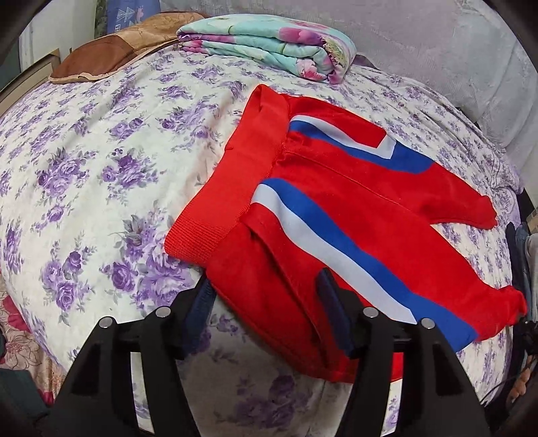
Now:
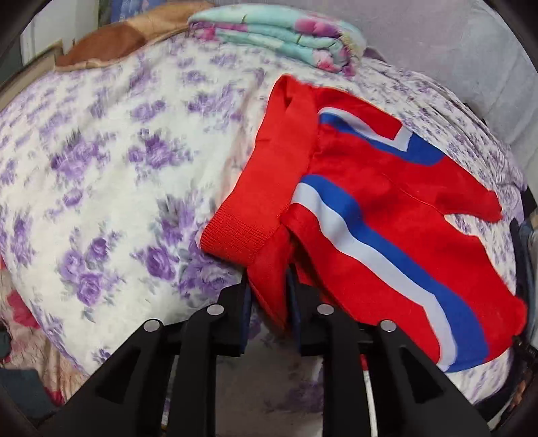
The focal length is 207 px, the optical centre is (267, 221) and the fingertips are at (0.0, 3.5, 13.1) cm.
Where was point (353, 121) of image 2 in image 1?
[328, 128]
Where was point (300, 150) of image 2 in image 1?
[263, 156]
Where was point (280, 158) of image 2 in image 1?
[242, 164]
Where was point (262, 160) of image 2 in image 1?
[224, 167]
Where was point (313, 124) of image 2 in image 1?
[282, 131]
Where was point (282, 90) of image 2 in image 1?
[258, 101]
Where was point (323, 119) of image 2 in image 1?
[292, 127]
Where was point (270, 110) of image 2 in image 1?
[242, 122]
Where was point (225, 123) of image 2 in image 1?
[191, 142]
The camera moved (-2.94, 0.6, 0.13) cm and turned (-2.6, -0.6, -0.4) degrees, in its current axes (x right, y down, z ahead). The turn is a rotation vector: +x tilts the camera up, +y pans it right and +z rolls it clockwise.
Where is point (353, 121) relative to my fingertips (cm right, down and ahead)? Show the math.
In image 1: (328, 128)
Lens distortion: too large to triangulate
Depth ≈ 21.1 cm
Right of the camera ≈ 10.2 cm
Down from the camera ≈ -11.9 cm
Offset = (right, down, depth) - fingertips = (10.2, -11.9, 21.1) - (0.0, 3.5, 13.1) = (10.2, -15.4, 8.0) cm
Would closing now pinch that exact spot? no
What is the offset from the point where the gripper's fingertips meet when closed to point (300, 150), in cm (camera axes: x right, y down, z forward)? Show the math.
In image 1: (263, 156)
Lens distortion: too large to triangulate
Depth ≈ 15.6 cm
Right of the camera ≈ 2.6 cm
Down from the camera ≈ -5.6 cm
Offset = (right, down, depth) - fingertips = (2.6, -5.6, 15.6) - (0.0, 3.5, 13.1) = (2.6, -9.1, 2.5) cm
Would closing now pinch that exact spot? no
